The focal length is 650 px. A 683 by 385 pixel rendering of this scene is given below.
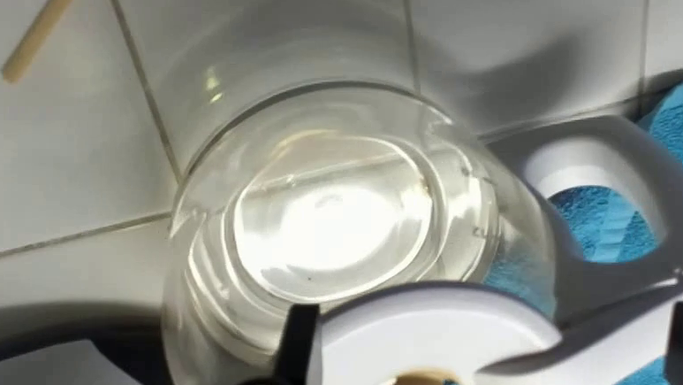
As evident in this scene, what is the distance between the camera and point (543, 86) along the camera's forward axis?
300 millimetres

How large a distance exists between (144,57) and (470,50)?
0.135 metres

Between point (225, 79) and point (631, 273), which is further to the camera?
point (225, 79)

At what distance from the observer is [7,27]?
0.819ft

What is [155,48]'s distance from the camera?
262 mm

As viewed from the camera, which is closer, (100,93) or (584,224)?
(100,93)

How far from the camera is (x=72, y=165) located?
0.275 metres

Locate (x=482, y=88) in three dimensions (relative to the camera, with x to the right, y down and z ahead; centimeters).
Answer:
(6.4, -4.6, 29.5)

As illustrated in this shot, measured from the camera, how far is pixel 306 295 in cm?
30.9

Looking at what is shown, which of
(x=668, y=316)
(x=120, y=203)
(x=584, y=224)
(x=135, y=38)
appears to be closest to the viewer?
(x=668, y=316)

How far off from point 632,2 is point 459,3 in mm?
82

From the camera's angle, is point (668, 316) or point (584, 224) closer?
point (668, 316)

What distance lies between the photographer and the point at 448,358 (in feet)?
0.591

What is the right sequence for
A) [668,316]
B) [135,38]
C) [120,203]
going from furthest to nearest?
[120,203] → [135,38] → [668,316]

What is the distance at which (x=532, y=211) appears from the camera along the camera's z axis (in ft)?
0.740

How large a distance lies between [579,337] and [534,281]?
2.9 centimetres

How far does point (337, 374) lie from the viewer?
17.5cm

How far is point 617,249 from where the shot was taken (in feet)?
1.082

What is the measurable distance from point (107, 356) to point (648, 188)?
0.234m

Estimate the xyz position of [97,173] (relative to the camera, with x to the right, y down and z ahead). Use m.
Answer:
(-0.101, -0.008, 0.278)

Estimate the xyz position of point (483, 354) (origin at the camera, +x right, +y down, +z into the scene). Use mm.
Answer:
(41, 46, 180)

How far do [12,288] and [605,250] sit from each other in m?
0.285

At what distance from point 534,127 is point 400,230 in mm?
80
